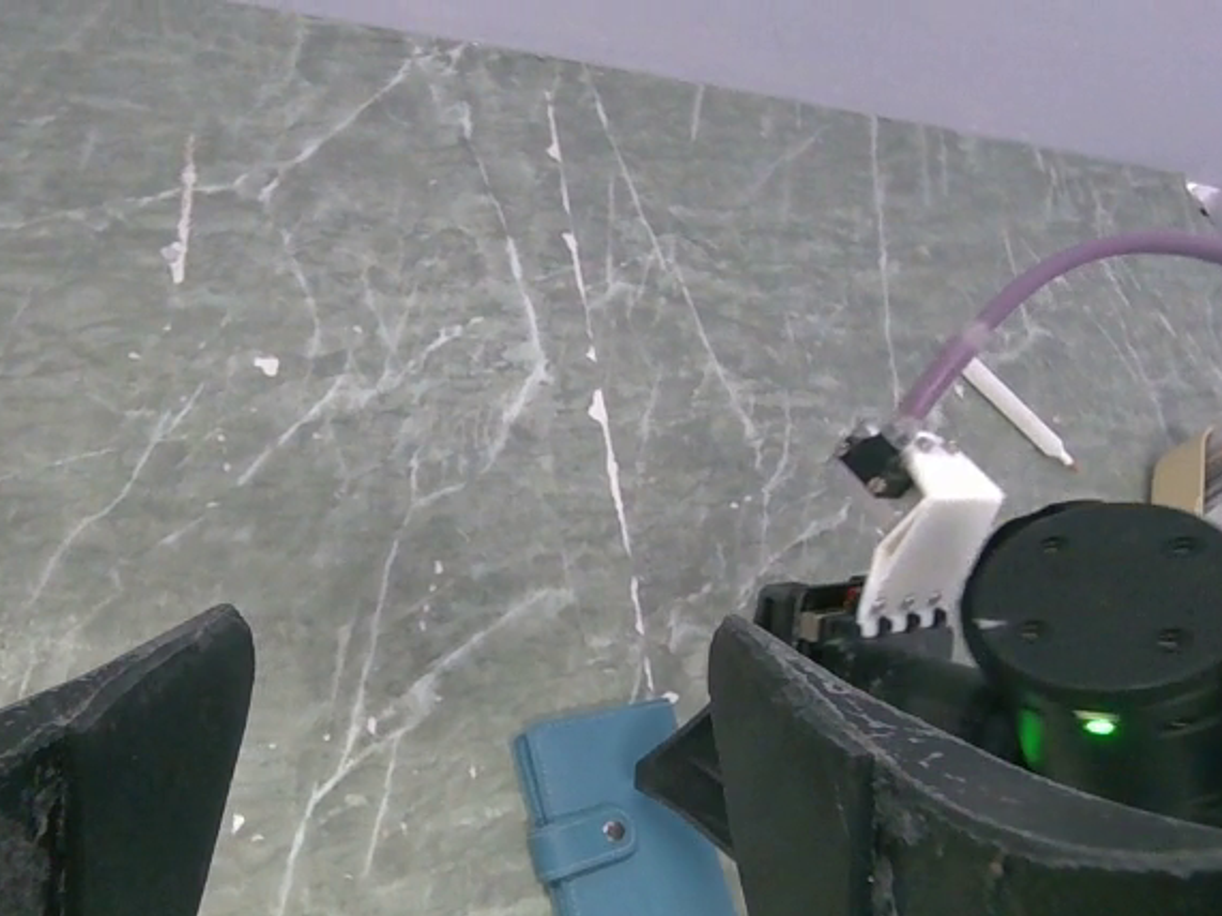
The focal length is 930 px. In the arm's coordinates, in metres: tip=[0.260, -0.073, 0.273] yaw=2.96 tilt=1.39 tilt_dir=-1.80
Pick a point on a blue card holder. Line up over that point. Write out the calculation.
Blue card holder: at (628, 865)
Where the gripper would land: (315, 858)
Offset right in the picture ≈ 0.130 m
Offset up in the picture ≈ 0.002 m
Picture right, in the arm's axes = (cos(yaw), sin(yaw)) = (cos(2.96), sin(2.96)) = (-0.984, 0.181)
Picture up, in the arm's axes = (-sin(yaw), cos(yaw)) = (-0.181, -0.984)
Move = offset right × picture right + offset up × picture up = 0.130 × (-0.984, 0.181) + 0.002 × (-0.181, -0.984) = (-0.128, 0.022) m
Target = tip + move = (0.260, -0.073) + (-0.128, 0.022) = (0.132, -0.051) m
Length of the move = √((-0.128)² + 0.022²) = 0.130 m
Lined up to begin with (within 0.02 m)? 0.130 ≥ 0.02, so no
